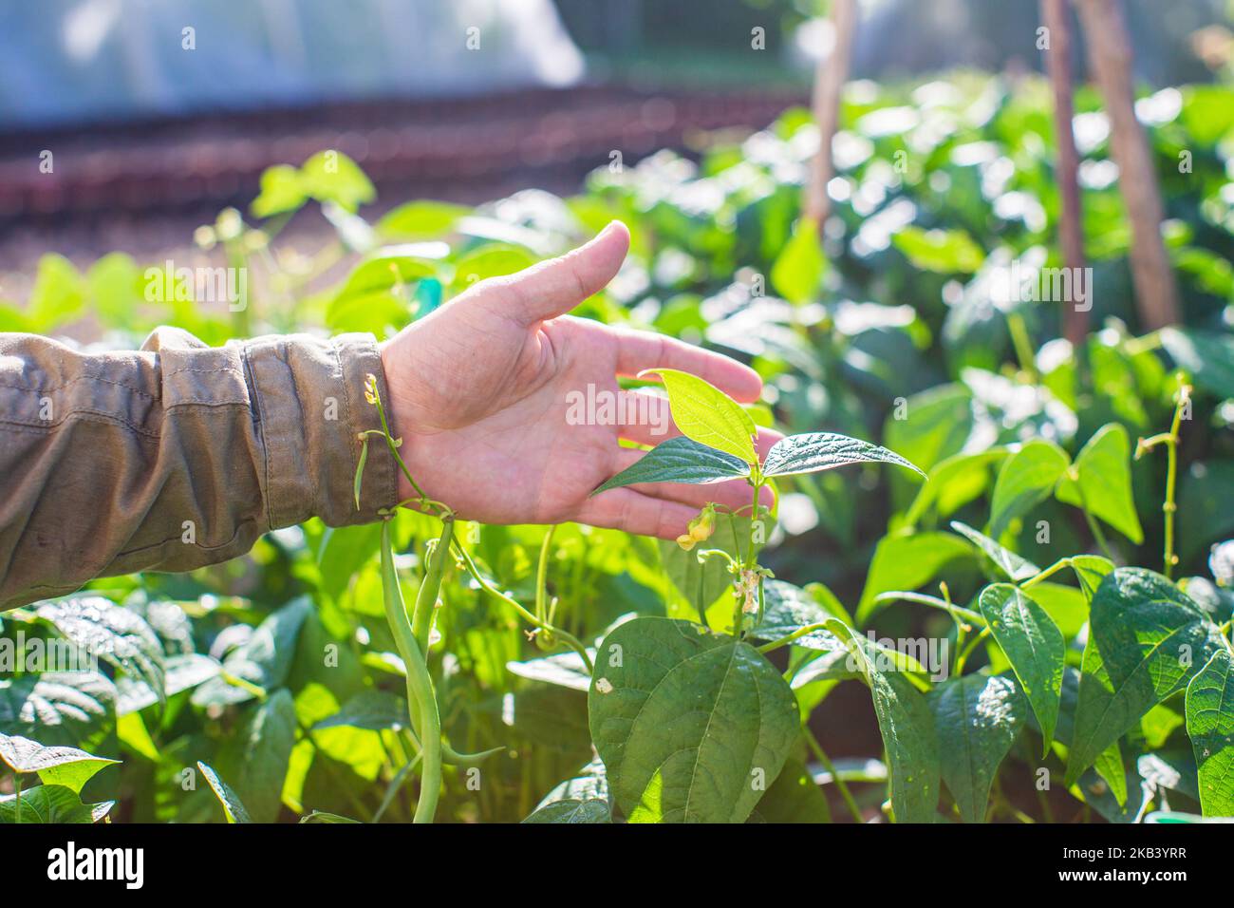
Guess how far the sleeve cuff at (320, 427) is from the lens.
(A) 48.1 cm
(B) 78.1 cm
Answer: B
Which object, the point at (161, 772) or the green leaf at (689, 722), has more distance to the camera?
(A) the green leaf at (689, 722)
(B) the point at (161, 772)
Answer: B
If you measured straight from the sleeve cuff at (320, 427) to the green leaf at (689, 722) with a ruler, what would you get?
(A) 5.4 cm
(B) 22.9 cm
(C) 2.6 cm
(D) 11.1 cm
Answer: B
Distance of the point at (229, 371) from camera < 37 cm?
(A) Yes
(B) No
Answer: B
